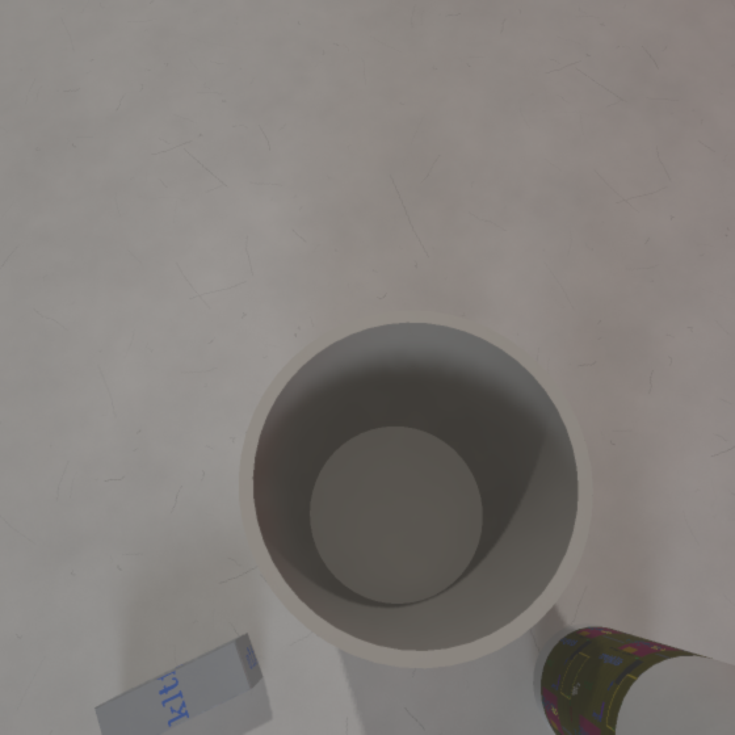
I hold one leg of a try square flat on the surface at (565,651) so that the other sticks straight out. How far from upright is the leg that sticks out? 90°
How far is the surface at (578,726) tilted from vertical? 0°
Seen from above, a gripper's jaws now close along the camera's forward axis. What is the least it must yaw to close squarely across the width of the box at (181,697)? 24°
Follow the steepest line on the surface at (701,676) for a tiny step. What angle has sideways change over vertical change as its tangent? 26°
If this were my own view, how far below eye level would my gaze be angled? 72°
